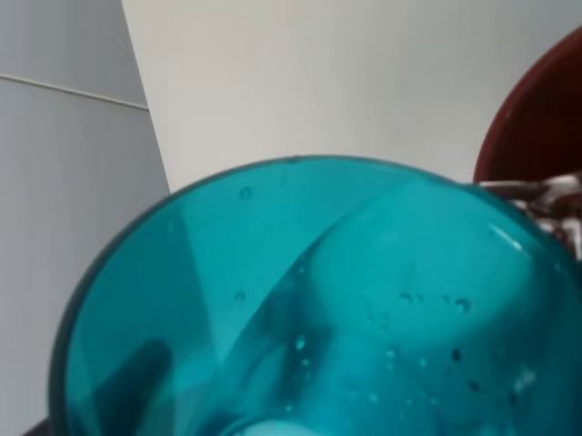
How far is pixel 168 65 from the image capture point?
0.434 meters

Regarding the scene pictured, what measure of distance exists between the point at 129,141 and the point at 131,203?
0.067 m

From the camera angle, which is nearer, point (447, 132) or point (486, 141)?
point (486, 141)

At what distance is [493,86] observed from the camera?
0.754 ft

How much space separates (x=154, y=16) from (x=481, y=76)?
0.998ft

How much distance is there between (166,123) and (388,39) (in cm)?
21.6

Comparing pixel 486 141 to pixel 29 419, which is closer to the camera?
pixel 486 141

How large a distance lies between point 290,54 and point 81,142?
28.2cm

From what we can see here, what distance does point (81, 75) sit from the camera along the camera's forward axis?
1.758 feet

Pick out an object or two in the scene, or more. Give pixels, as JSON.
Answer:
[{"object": "teal cup", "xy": [317, 308]}]

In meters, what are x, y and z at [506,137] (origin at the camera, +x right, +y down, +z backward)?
(0.054, -0.019, -0.138)

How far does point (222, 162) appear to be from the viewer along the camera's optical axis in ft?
1.221

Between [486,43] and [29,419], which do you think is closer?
[486,43]

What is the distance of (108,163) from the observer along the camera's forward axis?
0.542 metres

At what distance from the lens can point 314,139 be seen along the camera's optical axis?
1.008 ft

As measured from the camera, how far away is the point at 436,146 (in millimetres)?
248

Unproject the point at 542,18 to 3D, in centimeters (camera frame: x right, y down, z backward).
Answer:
(9.8, -7.6, -21.6)

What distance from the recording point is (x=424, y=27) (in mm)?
258
